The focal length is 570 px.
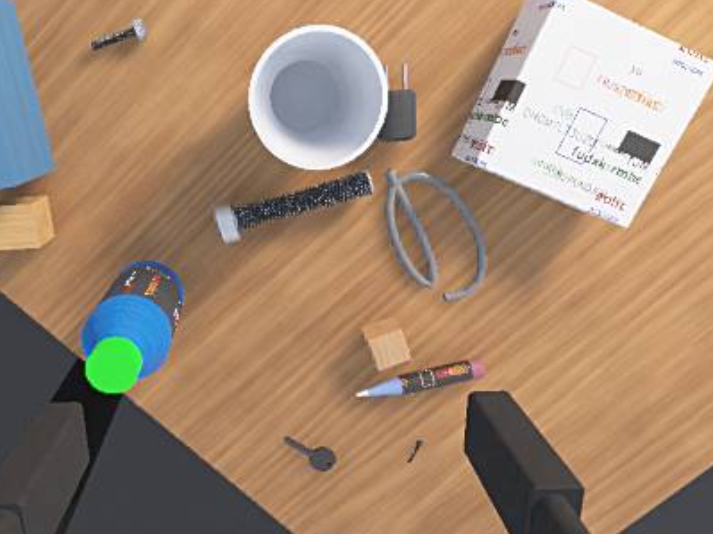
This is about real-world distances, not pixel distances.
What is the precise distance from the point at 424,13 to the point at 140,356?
29.9cm

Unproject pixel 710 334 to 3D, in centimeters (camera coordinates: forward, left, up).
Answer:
(52.6, -29.1, -5.6)

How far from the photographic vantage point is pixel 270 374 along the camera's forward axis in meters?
0.466

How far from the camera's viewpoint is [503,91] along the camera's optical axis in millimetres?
391

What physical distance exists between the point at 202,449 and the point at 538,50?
0.396 m

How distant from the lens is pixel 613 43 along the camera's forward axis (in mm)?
383

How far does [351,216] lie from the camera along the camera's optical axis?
1.433 feet

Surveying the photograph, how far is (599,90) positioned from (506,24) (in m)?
0.080

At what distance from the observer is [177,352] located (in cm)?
44.5

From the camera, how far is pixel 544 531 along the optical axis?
0.341 ft

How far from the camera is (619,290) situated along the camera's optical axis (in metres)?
0.497

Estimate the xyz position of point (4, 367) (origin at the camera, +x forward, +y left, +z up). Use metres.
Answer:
(1.043, 0.701, -0.201)

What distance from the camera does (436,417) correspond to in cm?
50.6

